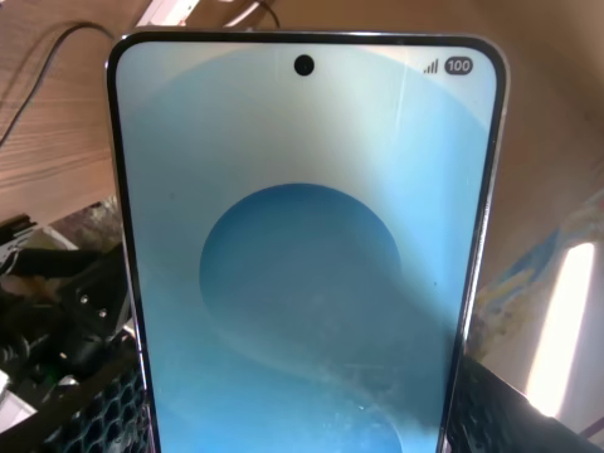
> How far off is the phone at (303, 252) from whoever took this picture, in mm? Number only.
80
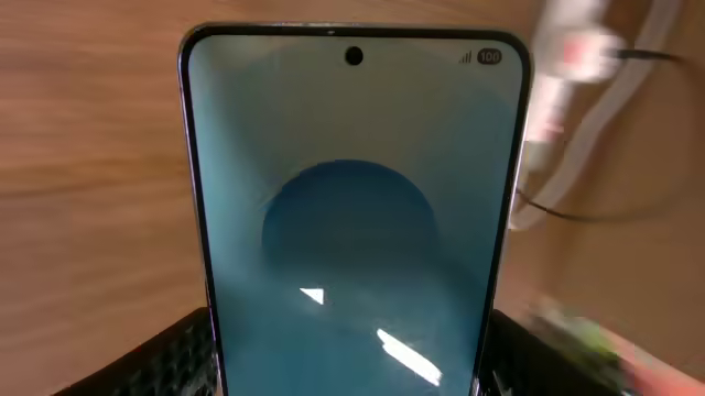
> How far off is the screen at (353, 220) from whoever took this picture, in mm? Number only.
82
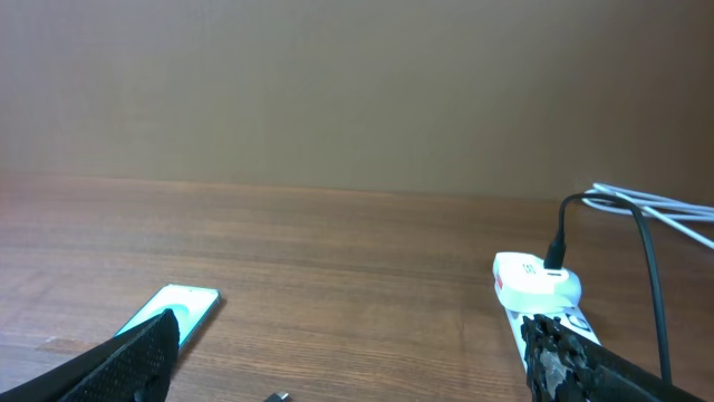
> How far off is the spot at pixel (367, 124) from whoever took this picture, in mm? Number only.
599
